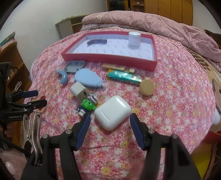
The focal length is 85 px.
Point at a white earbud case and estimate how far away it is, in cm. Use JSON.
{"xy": [112, 112], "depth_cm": 12.8}
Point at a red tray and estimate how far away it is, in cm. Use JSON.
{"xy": [110, 57], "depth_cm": 18.6}
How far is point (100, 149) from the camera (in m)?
0.12
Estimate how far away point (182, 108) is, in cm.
12.5
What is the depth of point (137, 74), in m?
0.18
